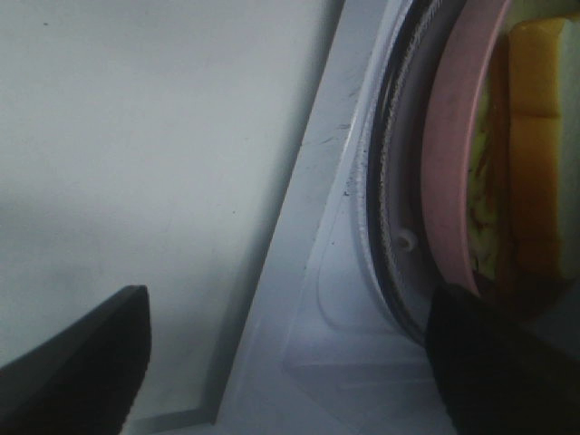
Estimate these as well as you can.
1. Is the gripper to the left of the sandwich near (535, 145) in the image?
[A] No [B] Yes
B
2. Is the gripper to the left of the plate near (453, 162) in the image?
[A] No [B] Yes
B
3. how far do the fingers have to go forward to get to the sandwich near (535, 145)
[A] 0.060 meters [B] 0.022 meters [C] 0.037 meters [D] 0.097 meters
D
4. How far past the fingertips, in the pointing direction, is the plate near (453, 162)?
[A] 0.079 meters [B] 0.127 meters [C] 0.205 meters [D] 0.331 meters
A
